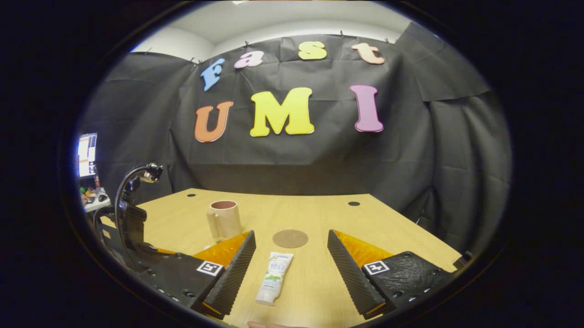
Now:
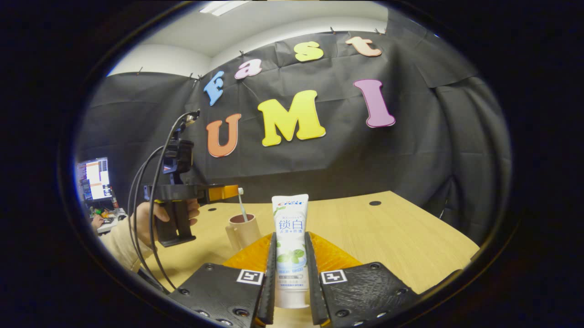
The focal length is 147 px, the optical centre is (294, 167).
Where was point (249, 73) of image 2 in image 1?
[249, 64]
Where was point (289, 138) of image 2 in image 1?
[277, 131]
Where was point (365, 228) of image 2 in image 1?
[343, 225]
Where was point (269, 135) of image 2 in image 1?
[258, 126]
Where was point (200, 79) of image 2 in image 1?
[200, 64]
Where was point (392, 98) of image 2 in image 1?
[384, 106]
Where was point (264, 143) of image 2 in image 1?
[252, 133]
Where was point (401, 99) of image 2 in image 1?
[393, 108]
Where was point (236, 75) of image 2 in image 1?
[236, 64]
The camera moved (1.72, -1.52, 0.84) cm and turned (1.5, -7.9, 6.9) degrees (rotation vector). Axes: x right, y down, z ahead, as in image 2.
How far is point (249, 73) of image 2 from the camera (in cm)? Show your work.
Same point in image 1: (249, 64)
Lens distortion: too large to triangulate
Estimated depth ≈ 88.5 cm
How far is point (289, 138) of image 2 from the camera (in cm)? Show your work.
Same point in image 1: (277, 131)
Lens distortion: too large to triangulate
Estimated depth ≈ 76.8 cm
